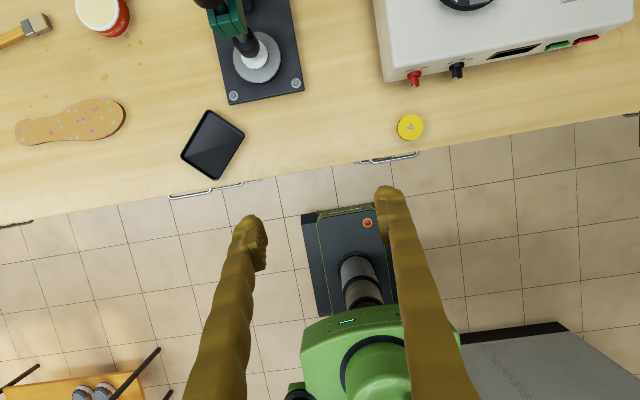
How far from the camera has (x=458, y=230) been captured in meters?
1.486

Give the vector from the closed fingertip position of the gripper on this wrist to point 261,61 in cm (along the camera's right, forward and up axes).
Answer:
(-11.6, 33.0, 28.7)

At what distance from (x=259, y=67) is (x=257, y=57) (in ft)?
0.061

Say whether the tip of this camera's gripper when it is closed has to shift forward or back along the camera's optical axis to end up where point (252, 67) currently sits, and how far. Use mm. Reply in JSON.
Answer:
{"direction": "forward", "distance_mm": 333}

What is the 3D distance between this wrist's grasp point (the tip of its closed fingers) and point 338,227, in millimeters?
1109

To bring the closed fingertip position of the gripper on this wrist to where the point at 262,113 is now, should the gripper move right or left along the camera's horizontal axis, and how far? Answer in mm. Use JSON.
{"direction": "left", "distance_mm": 127}

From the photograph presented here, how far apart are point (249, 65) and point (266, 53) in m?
0.041

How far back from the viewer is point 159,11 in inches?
21.32

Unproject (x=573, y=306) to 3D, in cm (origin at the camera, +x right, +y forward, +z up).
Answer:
(151.9, 152.0, -63.8)

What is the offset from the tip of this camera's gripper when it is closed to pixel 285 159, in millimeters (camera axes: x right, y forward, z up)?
(-78, 401, 104)

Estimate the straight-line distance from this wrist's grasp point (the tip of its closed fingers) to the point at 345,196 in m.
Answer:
1.321

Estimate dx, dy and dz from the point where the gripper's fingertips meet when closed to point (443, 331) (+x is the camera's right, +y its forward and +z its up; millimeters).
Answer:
(32, -109, -21)

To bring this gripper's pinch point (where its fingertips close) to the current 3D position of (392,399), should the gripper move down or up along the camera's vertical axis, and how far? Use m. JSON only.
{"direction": "down", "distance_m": 0.357}

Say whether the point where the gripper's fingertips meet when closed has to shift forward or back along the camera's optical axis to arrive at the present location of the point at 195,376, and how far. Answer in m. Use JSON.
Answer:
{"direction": "back", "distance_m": 0.105}

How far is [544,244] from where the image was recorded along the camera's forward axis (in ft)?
4.839

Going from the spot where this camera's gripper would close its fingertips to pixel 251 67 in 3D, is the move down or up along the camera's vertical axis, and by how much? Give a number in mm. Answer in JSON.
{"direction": "up", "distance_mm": 277}

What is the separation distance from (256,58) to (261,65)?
0.016m

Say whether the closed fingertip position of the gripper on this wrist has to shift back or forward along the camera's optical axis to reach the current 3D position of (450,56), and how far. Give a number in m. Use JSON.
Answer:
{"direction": "forward", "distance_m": 0.268}

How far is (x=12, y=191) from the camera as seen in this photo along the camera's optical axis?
0.613 metres

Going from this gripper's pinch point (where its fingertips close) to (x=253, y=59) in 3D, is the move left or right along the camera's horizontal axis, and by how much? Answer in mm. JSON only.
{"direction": "left", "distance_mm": 132}
